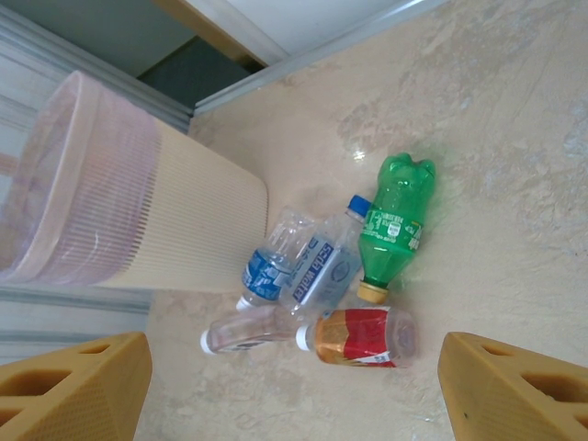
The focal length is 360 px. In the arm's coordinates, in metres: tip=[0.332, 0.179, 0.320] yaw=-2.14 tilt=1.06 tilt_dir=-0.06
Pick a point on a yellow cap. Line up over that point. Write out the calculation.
Yellow cap: pixel (374, 294)
Going straight down, the gripper lands at: (532, 364)
Error right in the image: about -0.121 m
Error up in the image: about 0.069 m
Image right, in the arm's axes = (cos(yaw), sin(yaw)) = (cos(-2.14), sin(-2.14)) = (-0.539, -0.842)
Image up, in the arm's axes = (-sin(yaw), cos(yaw)) = (0.842, -0.539)
Move = error right * image right + error up * image up = -0.121 * (-0.539, -0.842) + 0.069 * (0.842, -0.539) = (0.123, 0.065) m
Goal = tip + move = (0.332, 0.179) + (0.123, 0.065) = (0.455, 0.244) m
Distance to move = sqrt(0.123^2 + 0.065^2) = 0.139 m
Lined up to begin with (within 0.02 m)? 0.139 >= 0.02, so no
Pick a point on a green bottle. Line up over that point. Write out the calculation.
Green bottle: pixel (392, 227)
Going straight down, the gripper lands at: (532, 364)
Error right in the image: about -0.085 m
Error up in the image: about 0.129 m
Image right, in the arm's axes = (cos(yaw), sin(yaw)) = (cos(-2.14), sin(-2.14)) = (-0.539, -0.842)
Image up, in the arm's axes = (-sin(yaw), cos(yaw)) = (0.842, -0.539)
Move = error right * image right + error up * image up = -0.085 * (-0.539, -0.842) + 0.129 * (0.842, -0.539) = (0.154, 0.002) m
Goal = tip + move = (0.332, 0.179) + (0.154, 0.002) = (0.486, 0.181) m
Distance to move = sqrt(0.154^2 + 0.002^2) = 0.154 m
Lined up to begin with (within 0.02 m)? 0.154 >= 0.02, so no
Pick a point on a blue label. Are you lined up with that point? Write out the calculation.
Blue label: pixel (264, 279)
Going straight down, the gripper lands at: (532, 364)
Error right in the image: about -0.269 m
Error up in the image: about 0.103 m
Image right, in the arm's axes = (cos(yaw), sin(yaw)) = (cos(-2.14), sin(-2.14)) = (-0.539, -0.842)
Image up, in the arm's axes = (-sin(yaw), cos(yaw)) = (0.842, -0.539)
Move = error right * image right + error up * image up = -0.269 * (-0.539, -0.842) + 0.103 * (0.842, -0.539) = (0.232, 0.171) m
Goal = tip + move = (0.332, 0.179) + (0.232, 0.171) = (0.564, 0.350) m
Distance to move = sqrt(0.232^2 + 0.171^2) = 0.288 m
Lined up (within 0.02 m)? 0.288 >= 0.02, so no
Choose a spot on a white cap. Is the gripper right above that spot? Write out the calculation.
White cap: pixel (300, 334)
Going straight down, the gripper lands at: (532, 364)
Error right in the image: about -0.219 m
Error up in the image: about 0.033 m
Image right, in the arm's axes = (cos(yaw), sin(yaw)) = (cos(-2.14), sin(-2.14)) = (-0.539, -0.842)
Image up, in the arm's axes = (-sin(yaw), cos(yaw)) = (0.842, -0.539)
Move = error right * image right + error up * image up = -0.219 * (-0.539, -0.842) + 0.033 * (0.842, -0.539) = (0.146, 0.167) m
Goal = tip + move = (0.332, 0.179) + (0.146, 0.167) = (0.478, 0.346) m
Distance to move = sqrt(0.146^2 + 0.167^2) = 0.222 m
Lined up (within 0.02 m)? 0.222 >= 0.02, so no
